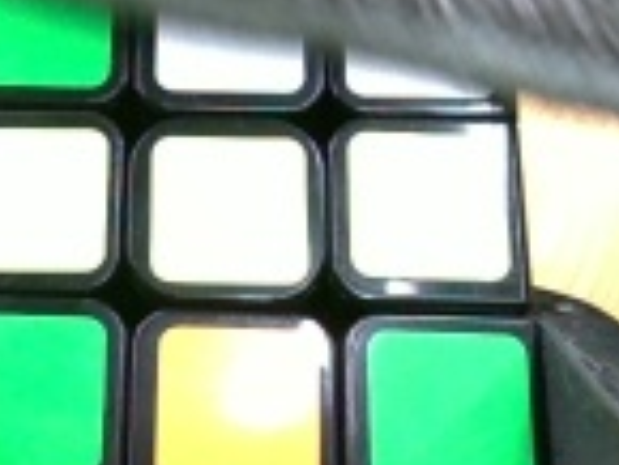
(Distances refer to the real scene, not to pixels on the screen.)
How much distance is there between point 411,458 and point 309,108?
0.04 meters

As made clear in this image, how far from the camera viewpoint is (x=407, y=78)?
10.0cm

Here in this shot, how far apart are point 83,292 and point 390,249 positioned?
30mm

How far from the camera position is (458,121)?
3.91 inches

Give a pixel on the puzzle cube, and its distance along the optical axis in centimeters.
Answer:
[232,305], 9.0 centimeters

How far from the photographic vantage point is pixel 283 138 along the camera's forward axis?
0.315ft

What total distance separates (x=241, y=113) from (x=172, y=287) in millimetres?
20

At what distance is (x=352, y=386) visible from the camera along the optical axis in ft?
0.29

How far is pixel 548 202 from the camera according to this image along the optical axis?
0.29 m

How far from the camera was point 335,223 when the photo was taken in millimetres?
94

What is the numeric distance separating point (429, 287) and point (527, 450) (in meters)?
0.02

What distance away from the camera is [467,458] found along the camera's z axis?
88 millimetres

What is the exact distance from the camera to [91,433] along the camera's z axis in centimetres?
8.3

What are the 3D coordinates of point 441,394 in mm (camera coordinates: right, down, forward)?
(12, 15, 89)

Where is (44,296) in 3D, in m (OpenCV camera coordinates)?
(-0.026, 0.006, 0.087)
